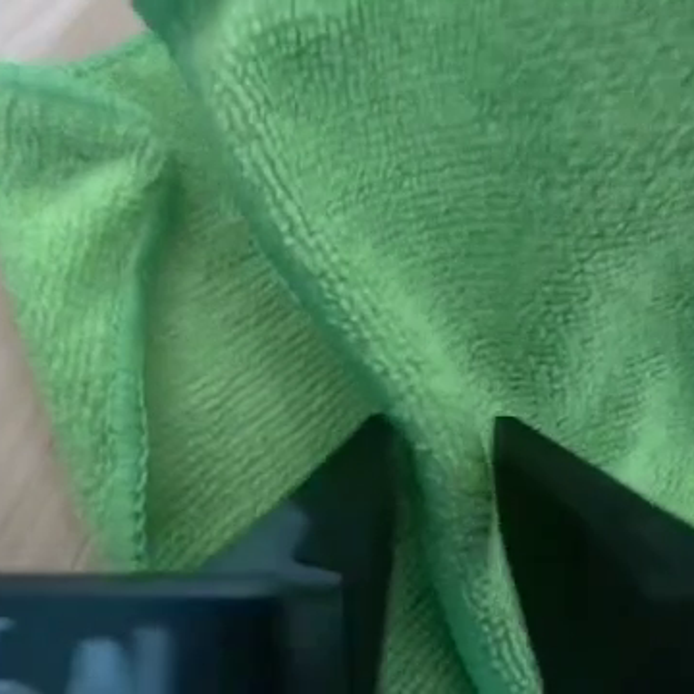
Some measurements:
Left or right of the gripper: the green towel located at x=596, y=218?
Right, judging by the image.
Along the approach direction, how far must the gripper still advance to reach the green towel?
0.7 inches forward.
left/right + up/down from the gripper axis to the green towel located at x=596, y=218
Move the gripper 1.2 inches right and 1.5 inches up.
